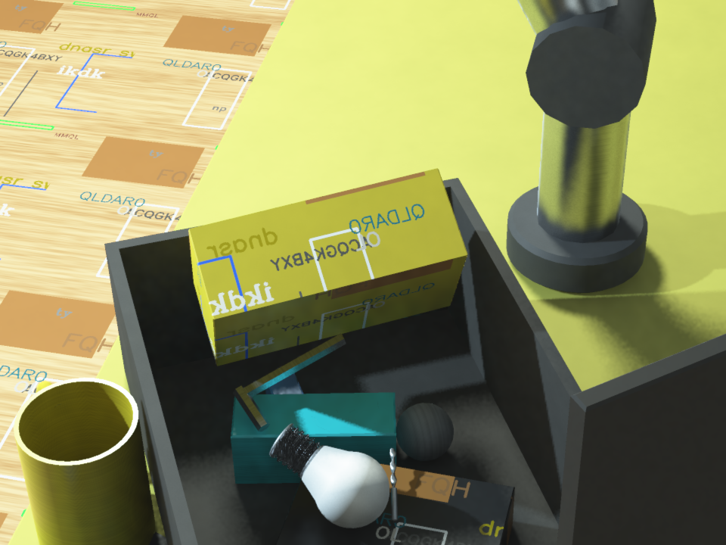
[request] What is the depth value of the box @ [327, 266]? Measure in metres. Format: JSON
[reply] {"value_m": 0.977}
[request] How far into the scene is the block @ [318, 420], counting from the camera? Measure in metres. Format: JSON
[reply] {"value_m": 1.036}
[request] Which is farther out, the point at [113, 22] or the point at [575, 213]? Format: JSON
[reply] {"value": "point at [113, 22]"}
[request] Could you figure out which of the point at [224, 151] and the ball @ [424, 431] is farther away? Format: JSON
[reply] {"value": "point at [224, 151]"}
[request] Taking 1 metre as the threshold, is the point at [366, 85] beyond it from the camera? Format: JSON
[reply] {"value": true}
